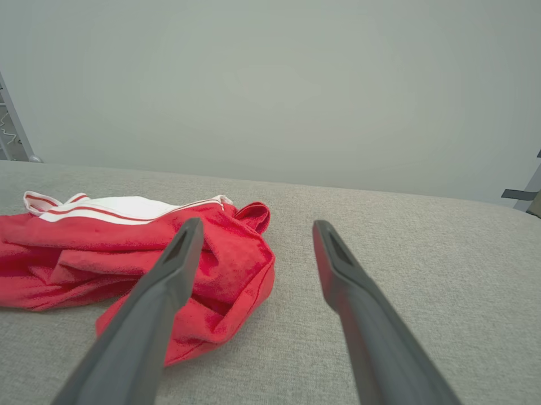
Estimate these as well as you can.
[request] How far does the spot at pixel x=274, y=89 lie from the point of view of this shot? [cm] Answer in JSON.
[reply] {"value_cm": 53.0}
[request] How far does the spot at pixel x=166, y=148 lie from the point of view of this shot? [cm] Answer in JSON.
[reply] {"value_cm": 63.0}
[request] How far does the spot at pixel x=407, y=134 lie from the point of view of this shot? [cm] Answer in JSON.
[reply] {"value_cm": 54.7}
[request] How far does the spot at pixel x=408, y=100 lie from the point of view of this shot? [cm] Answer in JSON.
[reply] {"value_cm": 51.4}
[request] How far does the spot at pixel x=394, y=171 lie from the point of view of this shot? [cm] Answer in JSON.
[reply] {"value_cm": 59.0}
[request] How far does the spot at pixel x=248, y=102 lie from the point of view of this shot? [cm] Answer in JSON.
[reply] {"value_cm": 55.0}
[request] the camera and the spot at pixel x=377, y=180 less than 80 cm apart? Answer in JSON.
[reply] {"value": true}
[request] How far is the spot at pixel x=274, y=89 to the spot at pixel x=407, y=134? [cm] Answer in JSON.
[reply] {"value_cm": 26.9}
